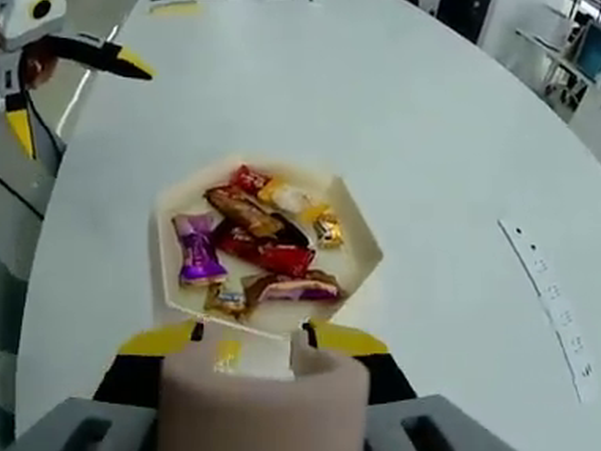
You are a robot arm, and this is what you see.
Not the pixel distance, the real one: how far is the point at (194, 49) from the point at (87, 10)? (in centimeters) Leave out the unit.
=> 407.4
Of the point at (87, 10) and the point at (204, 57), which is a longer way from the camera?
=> point at (87, 10)
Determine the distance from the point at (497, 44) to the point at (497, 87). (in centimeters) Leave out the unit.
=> 212.4
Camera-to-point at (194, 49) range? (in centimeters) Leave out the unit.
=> 59.0
